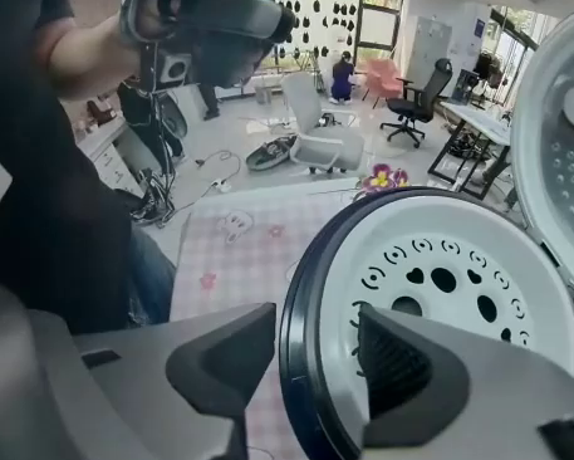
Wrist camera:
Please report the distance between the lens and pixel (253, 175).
185.7 centimetres

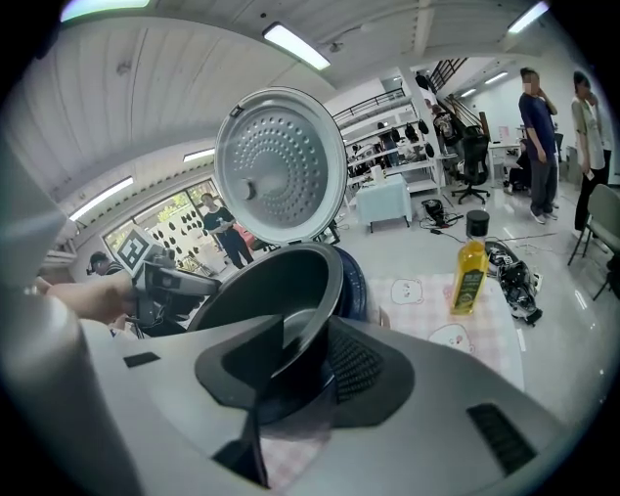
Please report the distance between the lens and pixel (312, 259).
17.8 centimetres

